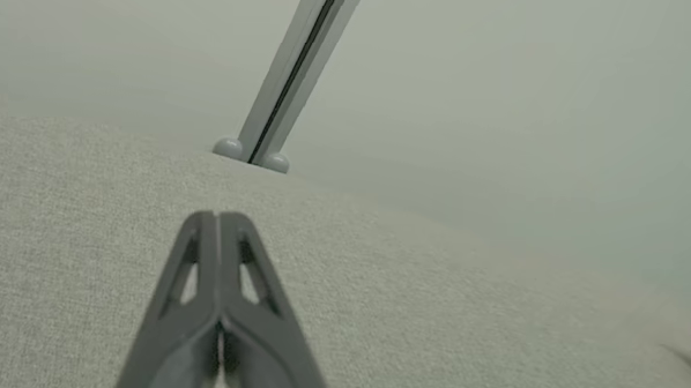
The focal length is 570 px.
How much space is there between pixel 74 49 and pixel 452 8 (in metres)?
0.47

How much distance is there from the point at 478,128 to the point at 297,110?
10.53 inches

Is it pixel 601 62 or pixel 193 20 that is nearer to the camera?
pixel 193 20

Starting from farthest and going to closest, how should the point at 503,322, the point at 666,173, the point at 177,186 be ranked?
the point at 666,173 → the point at 503,322 → the point at 177,186

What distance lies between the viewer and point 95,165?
326 millimetres

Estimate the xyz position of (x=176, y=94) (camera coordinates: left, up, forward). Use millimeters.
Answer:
(216, 129, 704)

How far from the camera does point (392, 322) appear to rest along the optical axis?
33.0cm

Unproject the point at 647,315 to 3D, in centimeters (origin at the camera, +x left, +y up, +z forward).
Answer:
(-26.8, -11.0, 56.7)

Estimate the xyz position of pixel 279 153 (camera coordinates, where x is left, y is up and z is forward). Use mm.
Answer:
(93, 57, 795)

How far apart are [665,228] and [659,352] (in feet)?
2.10

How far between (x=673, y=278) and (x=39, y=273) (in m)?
1.17

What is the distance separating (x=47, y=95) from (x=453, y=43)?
525mm

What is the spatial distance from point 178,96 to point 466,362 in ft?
1.69

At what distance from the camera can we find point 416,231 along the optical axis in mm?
470

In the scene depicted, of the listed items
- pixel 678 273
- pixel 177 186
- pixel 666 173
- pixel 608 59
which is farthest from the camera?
pixel 678 273

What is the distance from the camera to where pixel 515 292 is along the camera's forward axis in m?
0.46

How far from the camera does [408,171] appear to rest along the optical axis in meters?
0.87

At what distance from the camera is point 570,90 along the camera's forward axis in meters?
0.86

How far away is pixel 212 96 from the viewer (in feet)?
2.36

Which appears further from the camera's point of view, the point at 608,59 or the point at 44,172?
the point at 608,59

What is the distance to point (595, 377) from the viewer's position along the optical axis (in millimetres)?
398

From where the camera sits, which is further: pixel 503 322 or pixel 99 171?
pixel 503 322

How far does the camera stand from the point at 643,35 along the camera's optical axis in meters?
0.84
